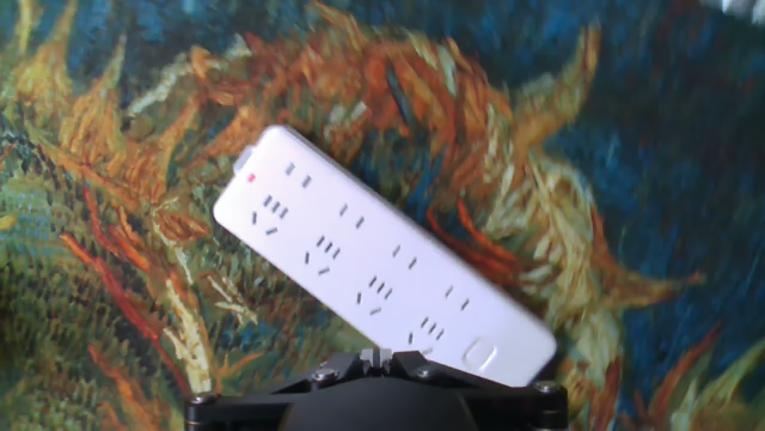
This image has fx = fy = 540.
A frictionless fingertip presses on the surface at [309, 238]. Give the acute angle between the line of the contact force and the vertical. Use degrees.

0 degrees

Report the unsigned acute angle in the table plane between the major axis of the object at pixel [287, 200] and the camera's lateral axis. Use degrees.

37 degrees

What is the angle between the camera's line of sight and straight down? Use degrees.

10 degrees

